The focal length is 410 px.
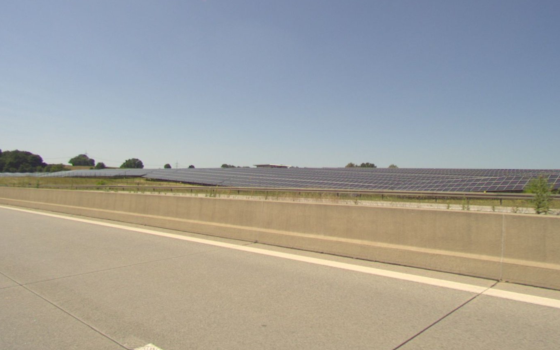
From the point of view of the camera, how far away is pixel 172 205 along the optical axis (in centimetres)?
1151

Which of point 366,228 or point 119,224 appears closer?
point 366,228

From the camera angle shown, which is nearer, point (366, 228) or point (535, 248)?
point (535, 248)

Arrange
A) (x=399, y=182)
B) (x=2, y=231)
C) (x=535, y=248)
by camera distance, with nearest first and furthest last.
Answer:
(x=535, y=248) < (x=2, y=231) < (x=399, y=182)

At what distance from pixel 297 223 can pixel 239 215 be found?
1.84 m

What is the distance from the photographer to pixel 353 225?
717 centimetres

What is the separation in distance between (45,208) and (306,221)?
49.8ft

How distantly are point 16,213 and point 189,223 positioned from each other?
36.6 ft

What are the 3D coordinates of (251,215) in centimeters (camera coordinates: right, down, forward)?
(-61, 88, 913)

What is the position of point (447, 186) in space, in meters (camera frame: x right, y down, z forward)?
(24.78, 1.59, 58.54)

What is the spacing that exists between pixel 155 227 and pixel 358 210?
6.85m

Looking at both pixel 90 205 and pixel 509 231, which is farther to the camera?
pixel 90 205

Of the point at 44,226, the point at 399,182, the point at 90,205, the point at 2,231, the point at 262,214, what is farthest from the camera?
the point at 399,182

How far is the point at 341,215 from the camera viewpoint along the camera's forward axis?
7420mm

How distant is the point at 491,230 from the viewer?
554 centimetres

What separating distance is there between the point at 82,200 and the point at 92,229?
15.4 ft

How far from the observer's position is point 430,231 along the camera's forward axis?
20.6ft

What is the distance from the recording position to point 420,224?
631 centimetres

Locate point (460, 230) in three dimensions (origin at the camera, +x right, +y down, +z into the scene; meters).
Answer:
(2.68, 0.80, 5.86)

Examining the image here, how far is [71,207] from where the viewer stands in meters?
16.5

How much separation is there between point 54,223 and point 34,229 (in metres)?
1.46

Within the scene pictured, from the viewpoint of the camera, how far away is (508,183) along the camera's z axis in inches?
2050

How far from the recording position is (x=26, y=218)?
1543cm
